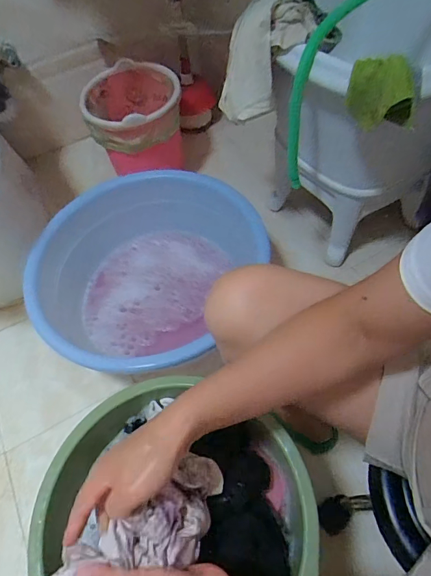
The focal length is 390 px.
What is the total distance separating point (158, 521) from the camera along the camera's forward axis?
14.01 inches

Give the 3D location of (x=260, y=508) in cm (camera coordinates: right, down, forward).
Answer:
(5.3, 25.9, 46.1)

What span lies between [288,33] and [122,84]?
23.86 inches

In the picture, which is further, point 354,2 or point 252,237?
point 252,237

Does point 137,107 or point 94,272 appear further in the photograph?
point 137,107

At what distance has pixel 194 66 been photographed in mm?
1270

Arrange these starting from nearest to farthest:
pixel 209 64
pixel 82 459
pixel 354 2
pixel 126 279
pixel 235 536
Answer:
1. pixel 235 536
2. pixel 82 459
3. pixel 354 2
4. pixel 126 279
5. pixel 209 64

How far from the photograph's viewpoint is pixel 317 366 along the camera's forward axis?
15.23 inches

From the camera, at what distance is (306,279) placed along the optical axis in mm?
483

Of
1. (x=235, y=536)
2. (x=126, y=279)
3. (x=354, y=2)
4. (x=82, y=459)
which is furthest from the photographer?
(x=126, y=279)

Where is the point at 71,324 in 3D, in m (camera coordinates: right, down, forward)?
(-0.335, 0.084, 0.912)

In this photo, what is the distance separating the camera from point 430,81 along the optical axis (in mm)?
573

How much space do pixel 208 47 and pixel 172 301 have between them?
2.595ft

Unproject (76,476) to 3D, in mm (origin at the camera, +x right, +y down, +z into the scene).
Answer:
(-190, 258, 538)

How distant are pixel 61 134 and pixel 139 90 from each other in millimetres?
376

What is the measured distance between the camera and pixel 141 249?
3.367 feet

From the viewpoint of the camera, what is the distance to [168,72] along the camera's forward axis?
1.07 meters

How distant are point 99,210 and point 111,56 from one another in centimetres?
63.5

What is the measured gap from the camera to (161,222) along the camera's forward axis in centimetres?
100.8

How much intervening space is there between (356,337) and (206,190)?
651mm

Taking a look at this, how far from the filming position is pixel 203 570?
33.6cm

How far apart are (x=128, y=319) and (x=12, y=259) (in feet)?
1.36

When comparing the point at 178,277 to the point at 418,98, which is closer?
the point at 418,98
